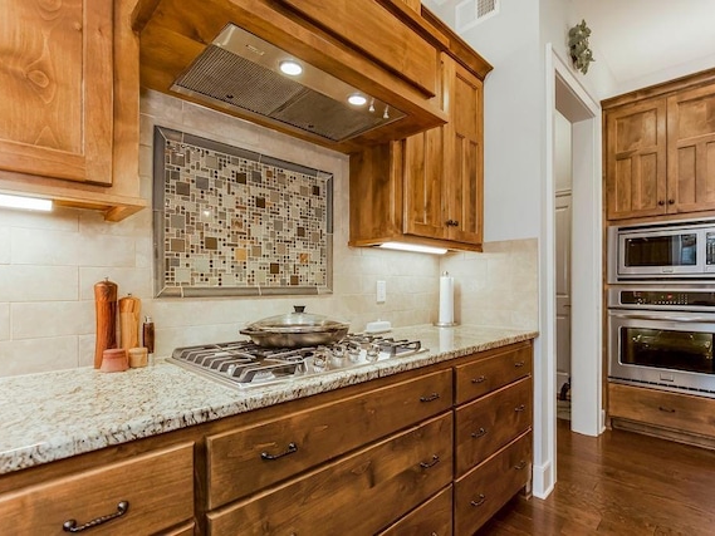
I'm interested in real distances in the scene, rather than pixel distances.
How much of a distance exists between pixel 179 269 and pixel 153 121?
53cm

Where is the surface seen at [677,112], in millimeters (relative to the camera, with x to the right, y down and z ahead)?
(2365, -1149, 2964)

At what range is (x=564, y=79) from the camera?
2.57 meters

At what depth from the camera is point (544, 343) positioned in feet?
7.37

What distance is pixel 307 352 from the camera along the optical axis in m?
1.42

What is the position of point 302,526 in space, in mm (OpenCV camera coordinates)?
(-142, 667, 1049)

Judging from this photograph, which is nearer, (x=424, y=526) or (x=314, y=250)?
(x=424, y=526)

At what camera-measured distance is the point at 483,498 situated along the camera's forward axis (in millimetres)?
1774

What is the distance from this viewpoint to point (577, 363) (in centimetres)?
317

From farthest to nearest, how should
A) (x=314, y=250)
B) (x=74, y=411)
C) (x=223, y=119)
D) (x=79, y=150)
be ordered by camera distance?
(x=314, y=250), (x=223, y=119), (x=79, y=150), (x=74, y=411)

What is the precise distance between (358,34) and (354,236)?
97 centimetres

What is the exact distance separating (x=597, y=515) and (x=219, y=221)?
2.30 m

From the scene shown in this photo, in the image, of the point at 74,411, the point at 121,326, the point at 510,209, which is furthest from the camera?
the point at 510,209

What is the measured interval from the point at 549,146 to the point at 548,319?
987 millimetres

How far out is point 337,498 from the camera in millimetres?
1140

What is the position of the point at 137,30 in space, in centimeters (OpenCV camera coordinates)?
(-61, -66, 113)

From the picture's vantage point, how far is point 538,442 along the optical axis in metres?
2.23

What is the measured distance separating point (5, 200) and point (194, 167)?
1.94 ft

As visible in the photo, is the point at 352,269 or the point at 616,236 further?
the point at 616,236

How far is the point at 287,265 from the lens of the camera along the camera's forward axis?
1846 millimetres

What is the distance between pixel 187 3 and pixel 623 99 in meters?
3.35

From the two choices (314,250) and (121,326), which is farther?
(314,250)

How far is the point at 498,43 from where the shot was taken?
8.00ft
